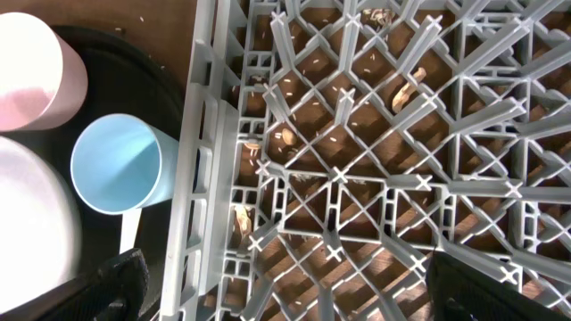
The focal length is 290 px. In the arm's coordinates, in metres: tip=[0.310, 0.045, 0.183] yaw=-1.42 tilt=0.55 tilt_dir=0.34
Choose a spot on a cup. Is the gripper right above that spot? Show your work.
Cup: pixel (42, 67)
Spot straight below the gripper: (306, 219)
Offset right in the image ~ -0.294 m
Offset up in the image ~ 0.161 m
Image right, in the arm's axes = (cos(yaw), sin(yaw)) = (cos(-1.42), sin(-1.42)) = (0.150, -0.989)
Image up, in the arm's axes = (-sin(yaw), cos(yaw)) = (0.989, 0.150)
Move = offset right * image right + offset up * image up = -0.294 * (0.150, -0.989) + 0.161 * (0.989, 0.150) = (0.115, 0.315) m
New position = tip + move = (0.310, 0.045) + (0.115, 0.315) = (0.425, 0.360) m
Length of the move = sqrt(0.115**2 + 0.315**2) = 0.335 m
Lined up (within 0.02 m)? 0.335 >= 0.02, so no
